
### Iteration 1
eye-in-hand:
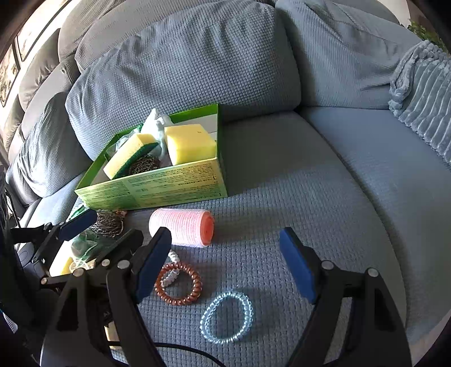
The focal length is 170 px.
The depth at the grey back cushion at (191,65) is 290 millimetres.

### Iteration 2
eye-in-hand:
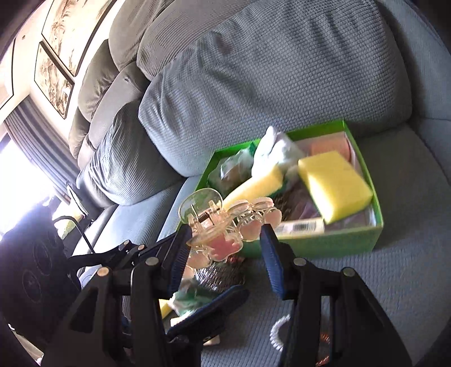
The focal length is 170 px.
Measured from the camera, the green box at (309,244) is 160 millimetres away.
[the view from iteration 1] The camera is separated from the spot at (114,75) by 295 millimetres.
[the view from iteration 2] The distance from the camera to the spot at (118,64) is 531 millimetres.
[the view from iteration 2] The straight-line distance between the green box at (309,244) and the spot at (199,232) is 116 millimetres.
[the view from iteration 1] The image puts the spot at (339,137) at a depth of 311 millimetres.
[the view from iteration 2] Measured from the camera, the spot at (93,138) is 832 millimetres away.
